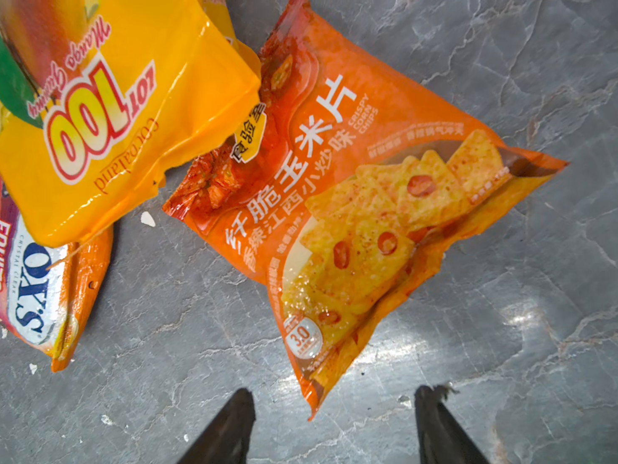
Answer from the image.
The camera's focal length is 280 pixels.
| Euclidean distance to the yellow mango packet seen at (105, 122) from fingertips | 6 in. |
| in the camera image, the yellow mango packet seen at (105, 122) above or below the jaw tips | Above. |
